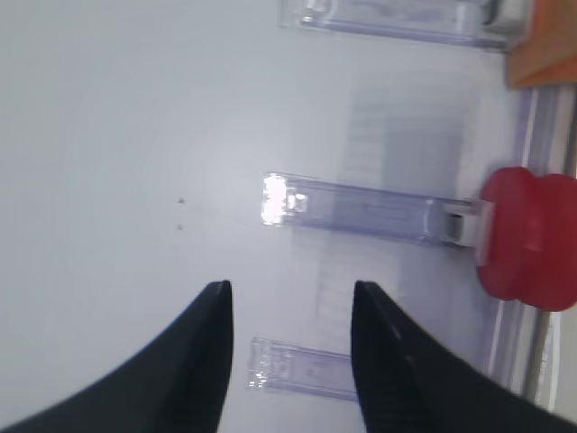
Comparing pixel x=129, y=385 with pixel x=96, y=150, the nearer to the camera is pixel x=129, y=385.
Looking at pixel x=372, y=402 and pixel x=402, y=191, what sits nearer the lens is pixel x=372, y=402.
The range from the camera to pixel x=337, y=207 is 12.8 inches.
